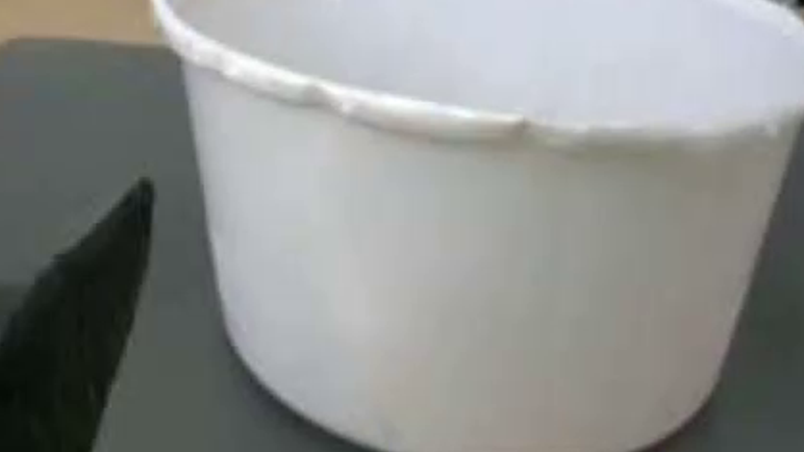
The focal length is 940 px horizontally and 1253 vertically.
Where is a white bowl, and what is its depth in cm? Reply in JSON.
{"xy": [495, 158], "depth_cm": 23.6}
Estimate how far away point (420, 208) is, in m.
0.246
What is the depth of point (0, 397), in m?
0.090
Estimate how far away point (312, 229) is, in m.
0.261
